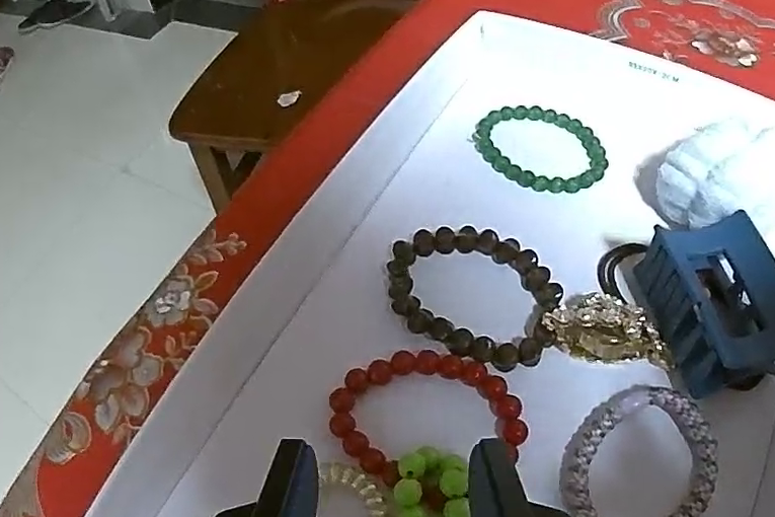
### Please compute the straight-line distance between the white tray seen at (294, 267) and the white fluffy scrunchie seen at (729, 175).
18.8 cm

### How wide does the gold brooch measure?
2.5 cm

### Which has the larger distance to the camera, the wooden chair or the gold brooch?
The wooden chair

### distance from camera to the white fluffy scrunchie?
23.5 cm

